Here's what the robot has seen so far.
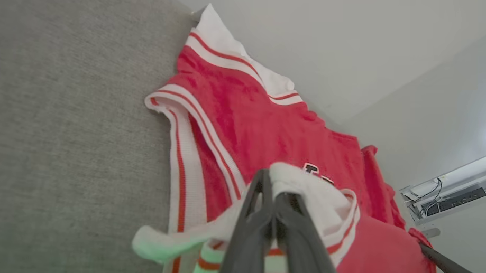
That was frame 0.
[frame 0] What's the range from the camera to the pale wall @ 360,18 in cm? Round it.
50
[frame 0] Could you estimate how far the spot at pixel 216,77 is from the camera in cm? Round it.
25
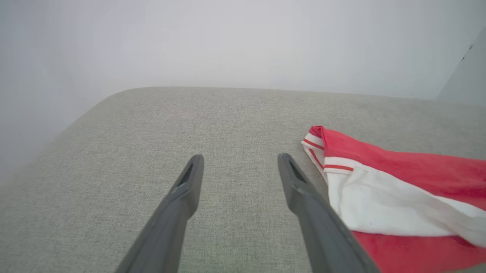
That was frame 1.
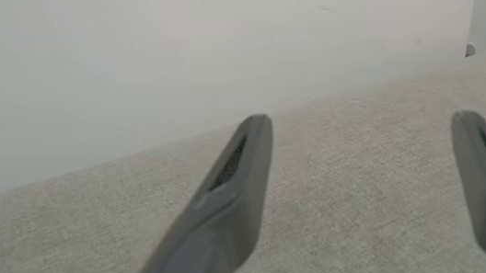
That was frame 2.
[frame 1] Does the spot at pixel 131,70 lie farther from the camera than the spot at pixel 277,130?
Yep.
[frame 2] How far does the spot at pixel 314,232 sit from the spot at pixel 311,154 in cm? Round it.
6
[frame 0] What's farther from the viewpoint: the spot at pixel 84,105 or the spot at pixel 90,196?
spot at pixel 84,105
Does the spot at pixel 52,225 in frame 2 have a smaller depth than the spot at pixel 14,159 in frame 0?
Nope.
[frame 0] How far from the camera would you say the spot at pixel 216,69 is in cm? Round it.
26
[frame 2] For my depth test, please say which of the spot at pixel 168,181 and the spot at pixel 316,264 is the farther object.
spot at pixel 168,181
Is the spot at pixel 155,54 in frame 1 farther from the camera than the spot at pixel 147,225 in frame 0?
Yep.
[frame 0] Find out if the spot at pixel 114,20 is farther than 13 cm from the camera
Yep.
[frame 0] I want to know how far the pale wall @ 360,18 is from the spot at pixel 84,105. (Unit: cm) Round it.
52
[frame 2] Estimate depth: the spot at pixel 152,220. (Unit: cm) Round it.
23
